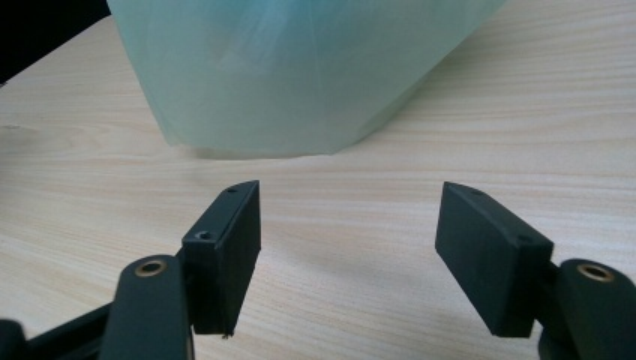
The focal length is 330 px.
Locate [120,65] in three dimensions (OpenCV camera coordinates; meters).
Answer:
(-0.251, -0.146, 0.412)

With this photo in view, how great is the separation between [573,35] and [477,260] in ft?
0.648

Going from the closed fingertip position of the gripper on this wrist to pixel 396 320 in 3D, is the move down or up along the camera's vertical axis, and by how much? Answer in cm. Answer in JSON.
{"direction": "down", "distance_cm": 4.4}

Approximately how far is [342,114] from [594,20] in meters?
0.171

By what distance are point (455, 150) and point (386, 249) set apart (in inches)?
2.55

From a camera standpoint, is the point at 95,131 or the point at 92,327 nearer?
the point at 92,327

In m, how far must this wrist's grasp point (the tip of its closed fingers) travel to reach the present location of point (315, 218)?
0.050

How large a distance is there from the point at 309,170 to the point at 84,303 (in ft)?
0.443

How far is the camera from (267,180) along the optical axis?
0.188 m

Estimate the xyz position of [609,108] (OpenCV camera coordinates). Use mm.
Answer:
(138, -34, 153)

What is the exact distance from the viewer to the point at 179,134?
0.203m

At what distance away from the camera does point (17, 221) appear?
0.236 m

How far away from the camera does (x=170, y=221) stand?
0.189 m

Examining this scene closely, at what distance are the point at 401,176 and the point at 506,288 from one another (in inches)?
3.85

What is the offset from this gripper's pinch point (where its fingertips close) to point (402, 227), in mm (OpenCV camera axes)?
(28, 14, 30)

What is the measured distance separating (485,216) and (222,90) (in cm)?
14.0

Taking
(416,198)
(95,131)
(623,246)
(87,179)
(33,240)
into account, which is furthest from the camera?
(95,131)

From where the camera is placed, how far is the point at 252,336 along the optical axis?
12.9 cm

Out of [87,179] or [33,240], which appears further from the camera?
[87,179]

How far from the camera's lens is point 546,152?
0.147 metres

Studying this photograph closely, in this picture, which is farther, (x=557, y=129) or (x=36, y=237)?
(x=36, y=237)

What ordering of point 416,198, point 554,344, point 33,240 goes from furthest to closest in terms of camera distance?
point 33,240 → point 416,198 → point 554,344

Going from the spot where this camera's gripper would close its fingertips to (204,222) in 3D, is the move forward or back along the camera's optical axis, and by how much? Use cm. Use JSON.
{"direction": "back", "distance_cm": 3.7}

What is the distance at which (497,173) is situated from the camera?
0.481 ft

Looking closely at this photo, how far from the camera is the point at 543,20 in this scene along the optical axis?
0.216m

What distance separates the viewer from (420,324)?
11.5 cm

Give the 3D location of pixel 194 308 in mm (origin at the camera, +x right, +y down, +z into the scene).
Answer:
(-27, 28, 71)
